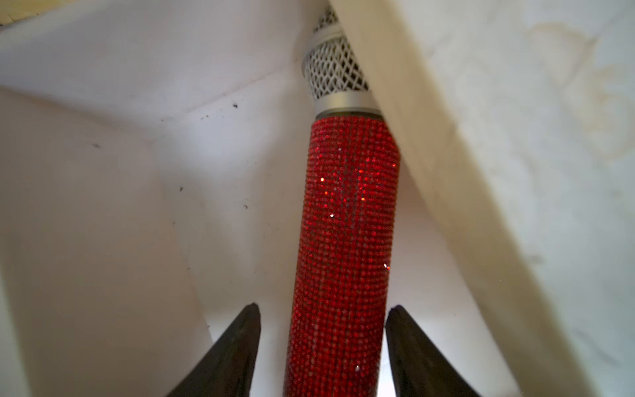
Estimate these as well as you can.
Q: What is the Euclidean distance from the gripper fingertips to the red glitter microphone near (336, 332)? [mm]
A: 16 millimetres.
